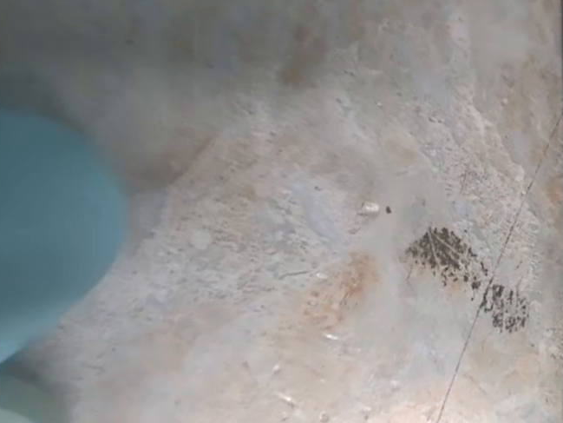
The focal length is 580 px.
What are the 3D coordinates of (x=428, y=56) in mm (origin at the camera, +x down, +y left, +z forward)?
(-45, -45, 179)

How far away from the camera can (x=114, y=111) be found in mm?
168

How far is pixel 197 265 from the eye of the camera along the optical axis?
0.18 meters

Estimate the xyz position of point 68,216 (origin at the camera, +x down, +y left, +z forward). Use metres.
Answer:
(0.001, 0.042, 0.149)

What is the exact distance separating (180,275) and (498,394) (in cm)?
11.5

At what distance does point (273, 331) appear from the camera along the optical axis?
183mm

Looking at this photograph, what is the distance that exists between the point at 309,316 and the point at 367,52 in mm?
76

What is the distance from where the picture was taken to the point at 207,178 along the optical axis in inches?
6.84

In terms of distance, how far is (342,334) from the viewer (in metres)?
0.19

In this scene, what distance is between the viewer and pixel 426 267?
189 mm

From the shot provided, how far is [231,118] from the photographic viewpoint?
0.566 feet

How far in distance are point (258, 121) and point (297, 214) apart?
0.03 metres

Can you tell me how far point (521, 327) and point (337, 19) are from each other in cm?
11.8

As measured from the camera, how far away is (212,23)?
6.65 inches

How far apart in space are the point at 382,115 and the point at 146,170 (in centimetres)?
6.5

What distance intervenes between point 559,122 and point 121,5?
135mm

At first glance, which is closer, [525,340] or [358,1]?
[358,1]

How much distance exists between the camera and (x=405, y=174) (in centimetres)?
18.3

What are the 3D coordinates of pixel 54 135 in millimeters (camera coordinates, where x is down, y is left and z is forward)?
(-14, 43, 146)
